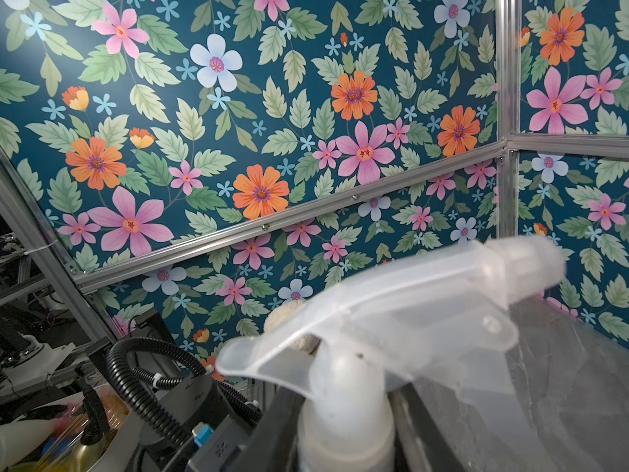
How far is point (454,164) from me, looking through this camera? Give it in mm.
approx. 619 mm
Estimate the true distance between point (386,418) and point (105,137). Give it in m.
approx. 0.620 m
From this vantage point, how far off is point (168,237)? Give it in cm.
approx. 57.9 cm
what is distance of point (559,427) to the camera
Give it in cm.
approx. 43.1 cm
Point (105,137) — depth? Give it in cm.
approx. 50.5 cm
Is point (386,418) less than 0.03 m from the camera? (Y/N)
N
